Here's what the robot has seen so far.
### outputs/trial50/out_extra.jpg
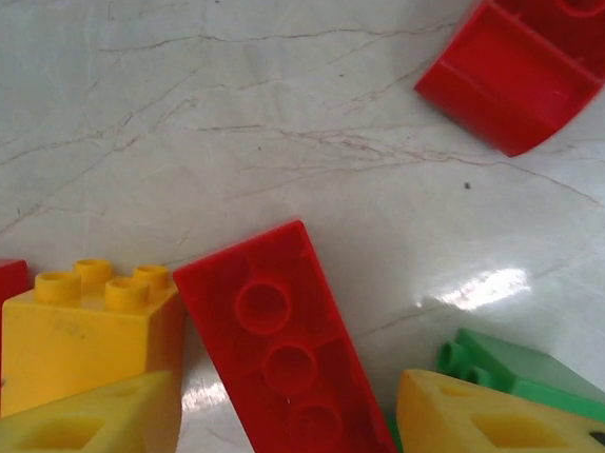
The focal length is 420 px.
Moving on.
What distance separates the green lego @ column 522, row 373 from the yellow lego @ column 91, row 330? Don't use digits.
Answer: Four inches
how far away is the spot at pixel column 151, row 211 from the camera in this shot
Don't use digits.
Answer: Four inches
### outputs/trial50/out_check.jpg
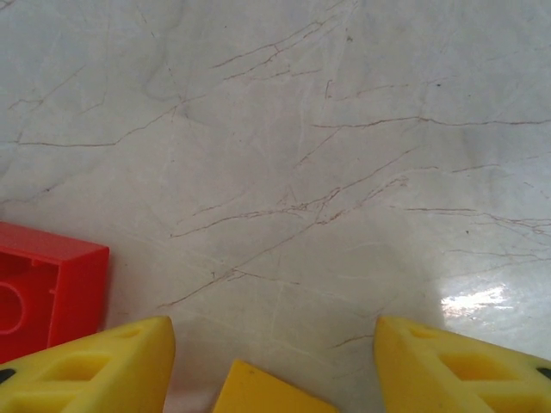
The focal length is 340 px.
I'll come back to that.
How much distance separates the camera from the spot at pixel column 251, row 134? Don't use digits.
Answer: Four inches
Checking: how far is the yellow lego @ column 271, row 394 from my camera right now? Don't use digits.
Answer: Four inches
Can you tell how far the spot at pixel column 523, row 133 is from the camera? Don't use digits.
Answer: Three inches
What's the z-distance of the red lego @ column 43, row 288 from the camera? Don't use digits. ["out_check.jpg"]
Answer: Three inches
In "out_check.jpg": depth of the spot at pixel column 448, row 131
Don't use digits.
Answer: Three inches
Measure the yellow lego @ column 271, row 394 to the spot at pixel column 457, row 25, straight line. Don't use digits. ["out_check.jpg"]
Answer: Four inches
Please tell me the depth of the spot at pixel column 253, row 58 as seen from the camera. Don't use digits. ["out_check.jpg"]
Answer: Four inches
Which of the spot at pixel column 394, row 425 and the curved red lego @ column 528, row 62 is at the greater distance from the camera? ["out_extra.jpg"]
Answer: The spot at pixel column 394, row 425
